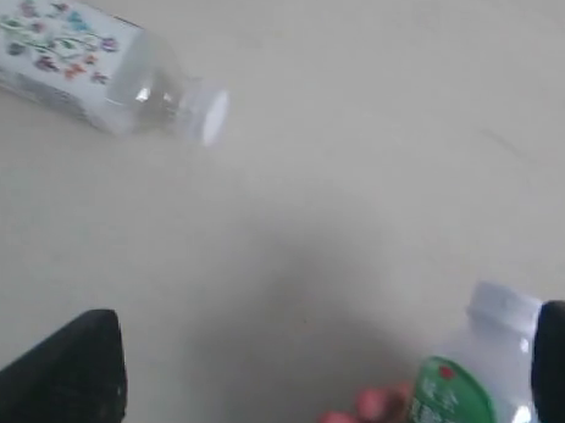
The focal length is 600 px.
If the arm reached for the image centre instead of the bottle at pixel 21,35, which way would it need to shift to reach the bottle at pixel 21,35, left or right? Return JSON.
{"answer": "left"}

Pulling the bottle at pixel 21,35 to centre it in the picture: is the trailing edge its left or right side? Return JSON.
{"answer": "left"}

